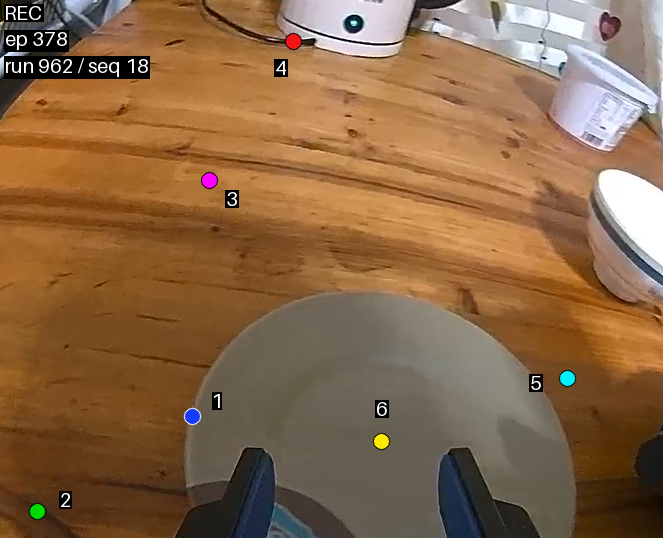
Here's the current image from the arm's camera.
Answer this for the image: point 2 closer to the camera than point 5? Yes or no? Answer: Yes.
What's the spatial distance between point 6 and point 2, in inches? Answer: Around 5.5 inches.
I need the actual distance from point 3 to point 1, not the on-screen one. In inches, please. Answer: Around 7.1 inches.
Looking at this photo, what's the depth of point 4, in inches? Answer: Around 19.2 inches.
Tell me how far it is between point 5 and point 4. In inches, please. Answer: Around 16.4 inches.
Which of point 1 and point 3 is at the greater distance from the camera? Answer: Point 3.
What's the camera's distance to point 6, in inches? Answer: Around 7.2 inches.
